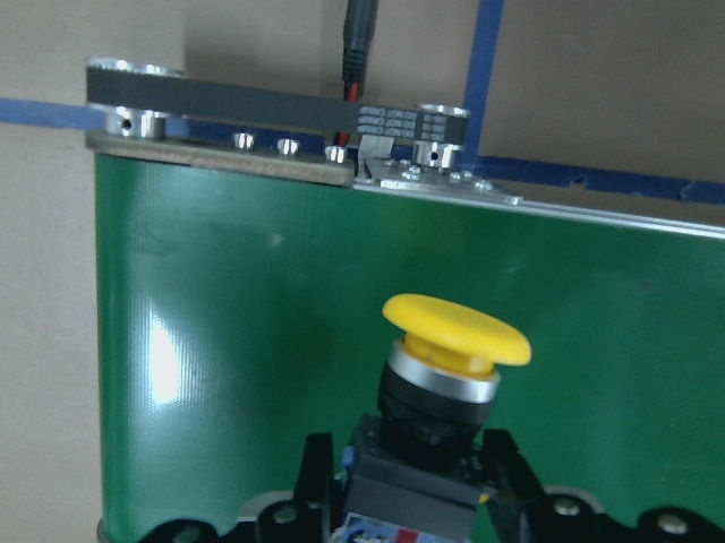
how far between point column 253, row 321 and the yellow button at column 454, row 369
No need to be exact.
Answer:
The straight-line distance between point column 253, row 321 and the yellow button at column 454, row 369 is 0.07 meters.
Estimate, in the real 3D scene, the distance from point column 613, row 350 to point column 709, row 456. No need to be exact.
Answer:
A straight line from point column 613, row 350 to point column 709, row 456 would be 0.07 meters long.
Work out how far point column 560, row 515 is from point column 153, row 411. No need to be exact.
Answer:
Measured in 3D, the distance from point column 560, row 515 to point column 153, row 411 is 0.14 meters.
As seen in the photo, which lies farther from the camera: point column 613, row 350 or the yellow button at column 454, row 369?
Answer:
Comparing the yellow button at column 454, row 369 and point column 613, row 350, the more distant object is point column 613, row 350.
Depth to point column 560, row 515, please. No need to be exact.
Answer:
The range from the camera to point column 560, row 515 is 0.11 meters.
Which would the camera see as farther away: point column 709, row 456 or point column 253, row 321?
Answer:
When point column 709, row 456 and point column 253, row 321 are compared by camera distance, the farther is point column 709, row 456.
